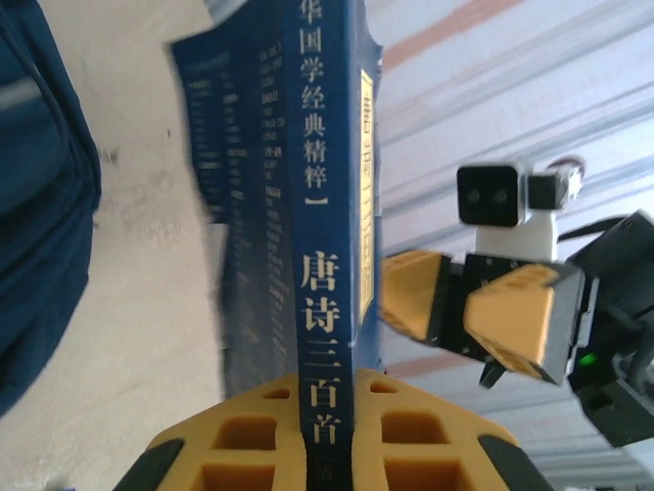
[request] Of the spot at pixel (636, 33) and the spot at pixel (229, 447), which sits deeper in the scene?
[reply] I'd go with the spot at pixel (636, 33).
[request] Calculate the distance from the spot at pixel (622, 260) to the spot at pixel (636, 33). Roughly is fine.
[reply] The distance is about 17in.
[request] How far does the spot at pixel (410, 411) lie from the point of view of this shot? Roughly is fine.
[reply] 3in.
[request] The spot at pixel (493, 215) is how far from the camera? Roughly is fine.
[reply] Around 10in.
